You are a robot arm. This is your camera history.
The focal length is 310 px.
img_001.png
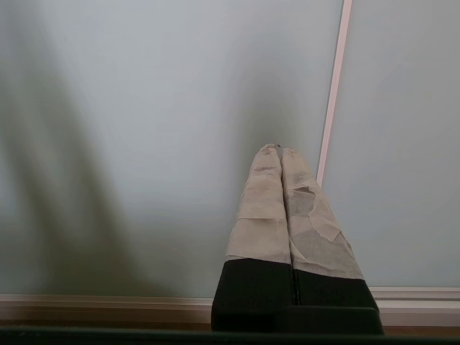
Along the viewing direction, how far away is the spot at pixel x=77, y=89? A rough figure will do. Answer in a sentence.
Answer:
Along the camera's viewing axis, the spot at pixel x=77, y=89 is 0.58m out.
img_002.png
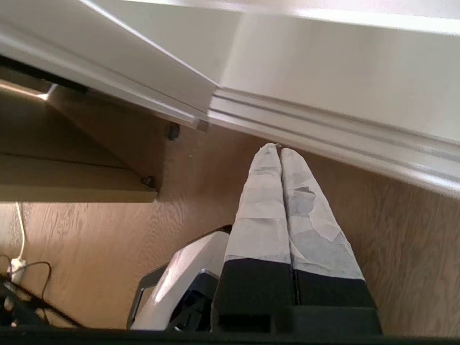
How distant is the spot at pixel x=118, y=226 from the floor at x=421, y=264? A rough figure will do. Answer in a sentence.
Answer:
A string stretched from the floor at x=421, y=264 to the spot at pixel x=118, y=226 would measure 1.04m.
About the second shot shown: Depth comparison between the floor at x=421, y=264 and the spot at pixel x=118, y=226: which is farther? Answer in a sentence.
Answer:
Of the floor at x=421, y=264 and the spot at pixel x=118, y=226, the camera is farther from the spot at pixel x=118, y=226.
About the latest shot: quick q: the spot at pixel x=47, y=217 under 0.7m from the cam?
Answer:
No.
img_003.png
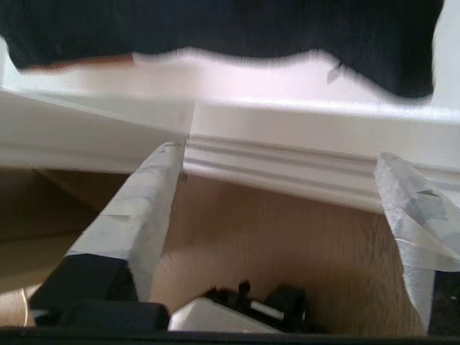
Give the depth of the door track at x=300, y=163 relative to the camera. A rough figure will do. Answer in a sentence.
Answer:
The z-distance from the camera to the door track at x=300, y=163 is 0.73m.
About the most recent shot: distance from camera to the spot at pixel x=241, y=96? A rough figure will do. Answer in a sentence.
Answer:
The spot at pixel x=241, y=96 lies at roughly 0.26m from the camera.
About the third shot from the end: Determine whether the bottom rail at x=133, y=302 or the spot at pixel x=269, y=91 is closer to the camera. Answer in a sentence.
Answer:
When the bottom rail at x=133, y=302 and the spot at pixel x=269, y=91 are compared by distance to the camera, the closer is the spot at pixel x=269, y=91.
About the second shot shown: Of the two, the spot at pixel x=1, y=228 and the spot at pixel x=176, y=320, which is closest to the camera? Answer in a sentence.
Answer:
From the camera's viewpoint, the closer of the spot at pixel x=1, y=228 and the spot at pixel x=176, y=320 is the spot at pixel x=176, y=320.
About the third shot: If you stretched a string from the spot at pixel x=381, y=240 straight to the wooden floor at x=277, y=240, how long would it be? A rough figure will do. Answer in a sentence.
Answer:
The 3D distance between the spot at pixel x=381, y=240 and the wooden floor at x=277, y=240 comes to 0.26m.
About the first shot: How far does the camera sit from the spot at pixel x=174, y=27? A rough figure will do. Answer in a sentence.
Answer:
The camera sees the spot at pixel x=174, y=27 at a depth of 0.52m.
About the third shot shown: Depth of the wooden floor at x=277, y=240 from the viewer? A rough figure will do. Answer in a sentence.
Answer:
Looking through the camera, the wooden floor at x=277, y=240 is about 0.83m away.
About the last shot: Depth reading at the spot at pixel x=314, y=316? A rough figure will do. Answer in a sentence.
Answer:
From where the picture was taken, the spot at pixel x=314, y=316 is about 0.80m away.
